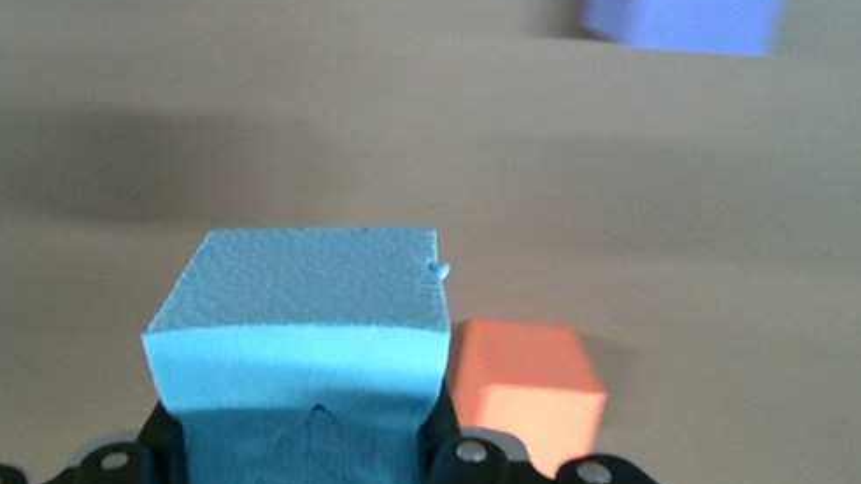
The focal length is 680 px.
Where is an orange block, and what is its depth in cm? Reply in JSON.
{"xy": [523, 381], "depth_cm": 36.2}
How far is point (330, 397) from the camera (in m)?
0.131
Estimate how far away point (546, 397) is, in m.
0.354
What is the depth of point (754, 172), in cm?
36.4
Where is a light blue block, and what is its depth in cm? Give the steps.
Pixel: (298, 341)
Opposite edges: (162, 396), (435, 396)
Apparent size = 435 - 162 = 273 px
Physical size ≈ 5.4 cm
Depth = focal length × physical size / apparent size = 680 × 5.4 / 273 = 13.5 cm
